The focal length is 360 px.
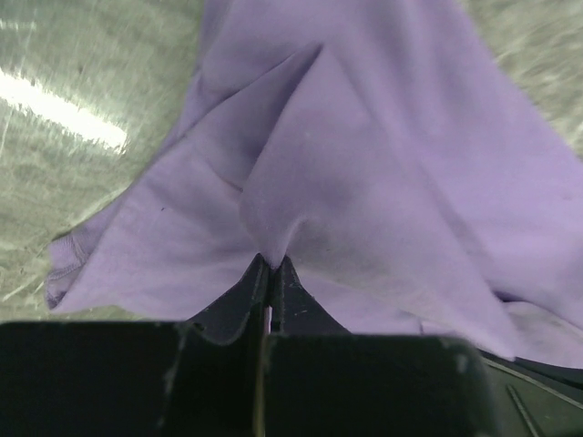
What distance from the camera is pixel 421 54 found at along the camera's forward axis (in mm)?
168

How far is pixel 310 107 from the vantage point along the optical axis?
0.559 ft

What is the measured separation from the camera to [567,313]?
0.34m

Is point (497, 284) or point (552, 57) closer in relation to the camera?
point (552, 57)

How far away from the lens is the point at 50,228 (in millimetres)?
175

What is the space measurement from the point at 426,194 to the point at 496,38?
8.9 cm

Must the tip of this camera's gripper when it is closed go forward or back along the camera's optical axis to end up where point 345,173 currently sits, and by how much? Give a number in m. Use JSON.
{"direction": "forward", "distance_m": 0.044}

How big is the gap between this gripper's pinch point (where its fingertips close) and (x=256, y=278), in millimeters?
37

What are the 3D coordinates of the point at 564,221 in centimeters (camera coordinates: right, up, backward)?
(19.5, -0.1, -25.0)

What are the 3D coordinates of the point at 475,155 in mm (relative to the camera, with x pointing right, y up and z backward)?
(110, 39, -210)

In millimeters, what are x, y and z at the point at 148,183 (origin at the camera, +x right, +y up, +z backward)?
(-67, 18, -166)

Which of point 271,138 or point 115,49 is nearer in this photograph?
point 115,49

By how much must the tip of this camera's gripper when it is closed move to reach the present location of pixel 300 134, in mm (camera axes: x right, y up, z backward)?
(11, 61, -29)

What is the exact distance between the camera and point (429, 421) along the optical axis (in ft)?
0.10

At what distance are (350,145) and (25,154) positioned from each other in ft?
0.50

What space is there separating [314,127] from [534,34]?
129mm

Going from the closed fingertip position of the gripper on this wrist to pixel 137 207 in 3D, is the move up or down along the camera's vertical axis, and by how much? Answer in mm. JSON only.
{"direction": "up", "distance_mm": 24}

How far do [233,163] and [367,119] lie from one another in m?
0.07

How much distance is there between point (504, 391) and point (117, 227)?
0.769 ft

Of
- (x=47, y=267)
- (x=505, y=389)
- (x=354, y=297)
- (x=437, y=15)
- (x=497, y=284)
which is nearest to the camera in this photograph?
(x=437, y=15)

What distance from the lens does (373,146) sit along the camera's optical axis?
0.19 meters

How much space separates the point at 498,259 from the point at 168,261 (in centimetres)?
23.7

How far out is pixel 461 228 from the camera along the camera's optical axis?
9.55 inches

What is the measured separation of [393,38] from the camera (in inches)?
6.37

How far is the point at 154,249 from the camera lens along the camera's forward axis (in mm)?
187

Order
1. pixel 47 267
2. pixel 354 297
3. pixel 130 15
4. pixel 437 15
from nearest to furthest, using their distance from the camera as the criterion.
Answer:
pixel 130 15 < pixel 437 15 < pixel 47 267 < pixel 354 297

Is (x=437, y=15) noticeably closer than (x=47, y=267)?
Yes
